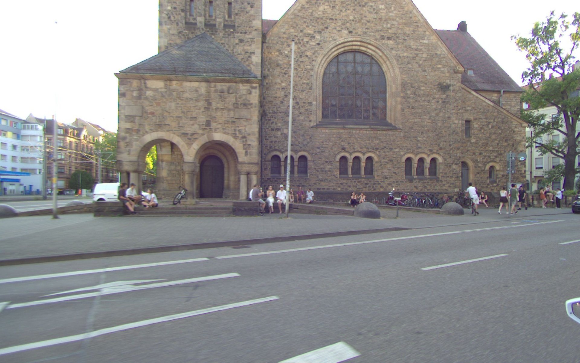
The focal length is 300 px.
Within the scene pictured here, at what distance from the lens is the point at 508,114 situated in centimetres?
2558

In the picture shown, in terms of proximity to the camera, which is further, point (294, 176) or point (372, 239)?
point (294, 176)

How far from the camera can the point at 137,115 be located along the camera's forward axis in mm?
14872

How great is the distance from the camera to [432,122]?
2379 cm

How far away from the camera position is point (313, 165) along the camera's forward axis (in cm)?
2285

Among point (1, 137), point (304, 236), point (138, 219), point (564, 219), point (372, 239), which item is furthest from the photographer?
point (1, 137)

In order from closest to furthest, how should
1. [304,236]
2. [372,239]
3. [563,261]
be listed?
[563,261] < [372,239] < [304,236]

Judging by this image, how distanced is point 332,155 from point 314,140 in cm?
183

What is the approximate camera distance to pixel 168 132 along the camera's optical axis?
15.0 metres

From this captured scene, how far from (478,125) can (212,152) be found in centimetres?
2214

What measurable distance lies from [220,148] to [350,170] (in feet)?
33.4

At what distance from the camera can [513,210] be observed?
60.1 ft

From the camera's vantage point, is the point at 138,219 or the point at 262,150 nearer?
the point at 138,219

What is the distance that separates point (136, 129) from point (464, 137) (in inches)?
970

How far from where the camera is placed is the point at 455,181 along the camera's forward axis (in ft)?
78.5

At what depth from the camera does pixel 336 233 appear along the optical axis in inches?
400

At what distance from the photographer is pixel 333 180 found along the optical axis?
23.0 m

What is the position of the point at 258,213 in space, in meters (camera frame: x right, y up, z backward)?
(-1.57, -1.33, -13.73)

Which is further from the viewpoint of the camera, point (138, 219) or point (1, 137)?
point (1, 137)

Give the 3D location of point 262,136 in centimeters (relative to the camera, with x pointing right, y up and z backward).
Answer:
(-225, 344, -2251)

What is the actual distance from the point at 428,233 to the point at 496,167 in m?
20.4

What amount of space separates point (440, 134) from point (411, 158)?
3.05 metres

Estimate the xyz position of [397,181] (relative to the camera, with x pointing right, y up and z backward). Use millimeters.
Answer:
(8349, 185, -23499)
